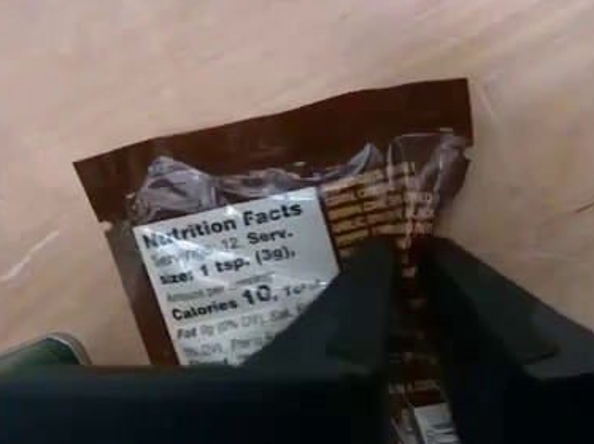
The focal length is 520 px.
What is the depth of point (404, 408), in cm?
10.0
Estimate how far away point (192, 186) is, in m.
0.100
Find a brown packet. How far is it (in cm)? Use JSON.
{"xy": [240, 205], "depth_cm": 9.9}
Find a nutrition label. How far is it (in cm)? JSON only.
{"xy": [240, 260], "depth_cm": 10.0}
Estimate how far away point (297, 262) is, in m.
0.099
